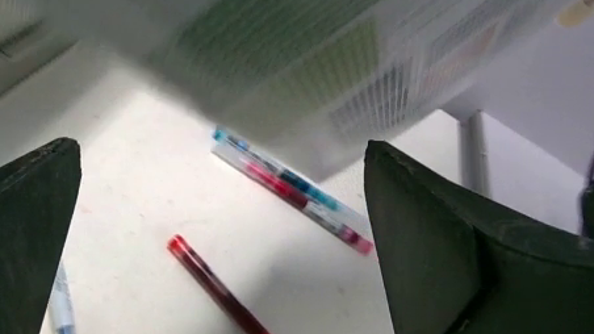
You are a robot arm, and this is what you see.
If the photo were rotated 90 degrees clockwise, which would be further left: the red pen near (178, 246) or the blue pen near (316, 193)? the red pen
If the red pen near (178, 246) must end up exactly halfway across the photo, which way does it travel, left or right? right
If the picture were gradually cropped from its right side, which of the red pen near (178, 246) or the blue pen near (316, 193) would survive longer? the red pen
